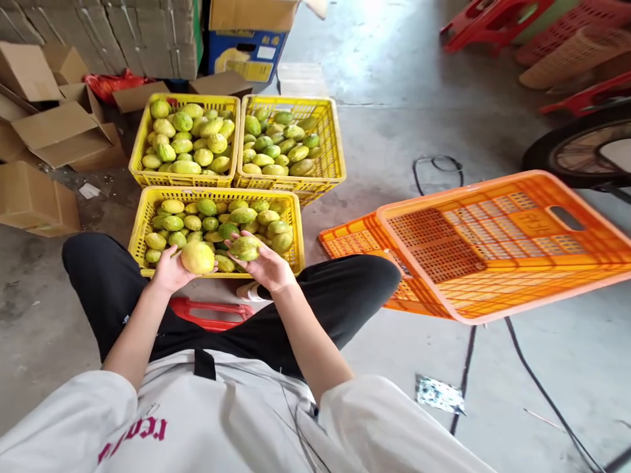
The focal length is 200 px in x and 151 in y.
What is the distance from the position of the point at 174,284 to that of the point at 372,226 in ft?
1.967

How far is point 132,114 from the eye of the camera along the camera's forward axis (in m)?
0.703

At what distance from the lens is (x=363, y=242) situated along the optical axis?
823mm

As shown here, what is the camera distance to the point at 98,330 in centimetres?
23.3

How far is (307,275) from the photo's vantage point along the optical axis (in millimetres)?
531

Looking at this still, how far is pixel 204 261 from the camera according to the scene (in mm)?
326

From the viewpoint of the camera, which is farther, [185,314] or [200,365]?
[185,314]

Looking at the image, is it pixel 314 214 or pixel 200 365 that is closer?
pixel 200 365

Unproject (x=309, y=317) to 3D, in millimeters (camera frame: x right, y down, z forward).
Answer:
(-10, 178, 381)

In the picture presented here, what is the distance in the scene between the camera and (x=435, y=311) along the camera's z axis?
2.444ft

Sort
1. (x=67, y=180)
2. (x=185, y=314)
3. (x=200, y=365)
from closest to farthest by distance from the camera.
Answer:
(x=200, y=365) < (x=185, y=314) < (x=67, y=180)

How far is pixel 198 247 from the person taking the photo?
0.322m

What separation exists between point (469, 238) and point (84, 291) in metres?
1.451

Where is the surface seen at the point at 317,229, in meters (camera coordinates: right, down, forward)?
(0.005, -0.040, 0.990)

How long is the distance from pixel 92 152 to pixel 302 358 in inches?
42.73

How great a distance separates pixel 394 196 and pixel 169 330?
1173 millimetres

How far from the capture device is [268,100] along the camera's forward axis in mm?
798

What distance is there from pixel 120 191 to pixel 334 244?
37.38 inches

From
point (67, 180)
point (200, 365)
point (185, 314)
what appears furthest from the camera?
point (67, 180)

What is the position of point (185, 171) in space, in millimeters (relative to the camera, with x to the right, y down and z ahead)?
(-370, -276, 548)

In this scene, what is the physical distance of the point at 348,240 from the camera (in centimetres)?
86.0

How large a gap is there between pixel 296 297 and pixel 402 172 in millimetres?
1168
